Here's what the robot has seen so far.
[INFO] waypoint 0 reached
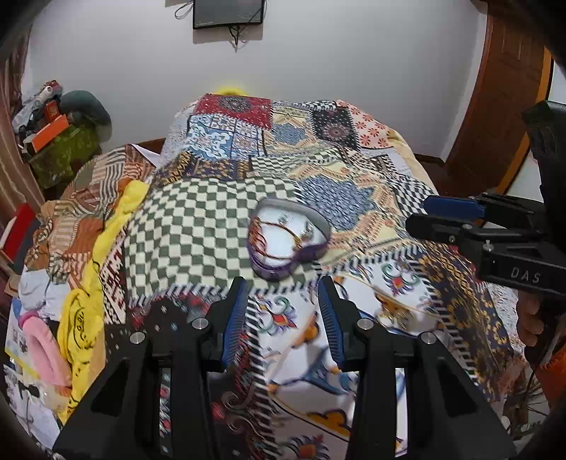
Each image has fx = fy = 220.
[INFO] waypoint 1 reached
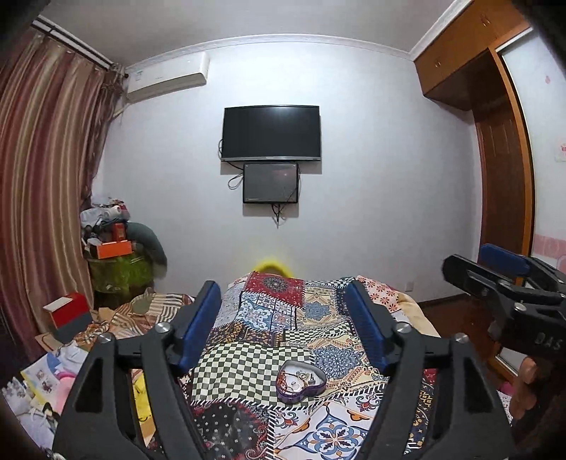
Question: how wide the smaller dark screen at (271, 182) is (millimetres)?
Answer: 381

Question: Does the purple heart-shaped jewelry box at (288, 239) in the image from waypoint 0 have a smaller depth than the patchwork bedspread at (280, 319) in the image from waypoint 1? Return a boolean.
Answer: True

